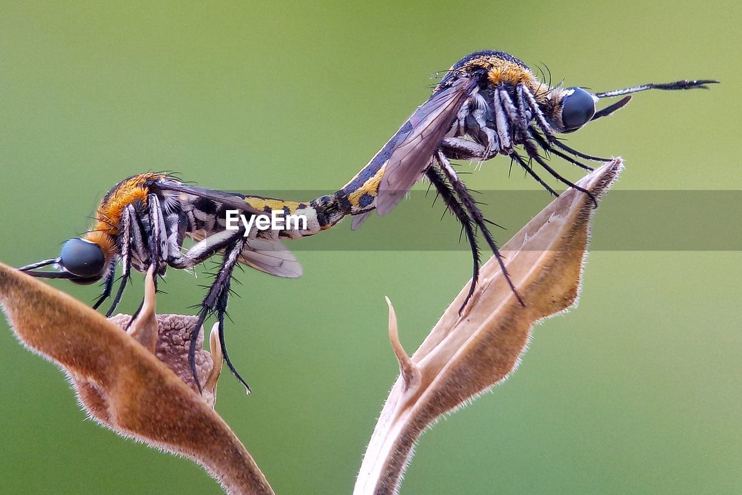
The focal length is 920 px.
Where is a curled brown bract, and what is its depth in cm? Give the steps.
Pixel: (482, 329)
Edge pixels: (356, 492), (621, 160)
Apparent span = √((621 - 356)² + (492 - 160)²) = 425 px
Actual span ≈ 1.0 cm
Depth = focal length · actual span / apparent span = 920 · 1.0 / 425 = 2.2 cm
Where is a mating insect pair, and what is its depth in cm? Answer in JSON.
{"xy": [420, 148], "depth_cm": 2.9}
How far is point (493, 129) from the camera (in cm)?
3.0
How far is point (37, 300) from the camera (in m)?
0.020
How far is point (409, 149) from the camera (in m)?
0.029
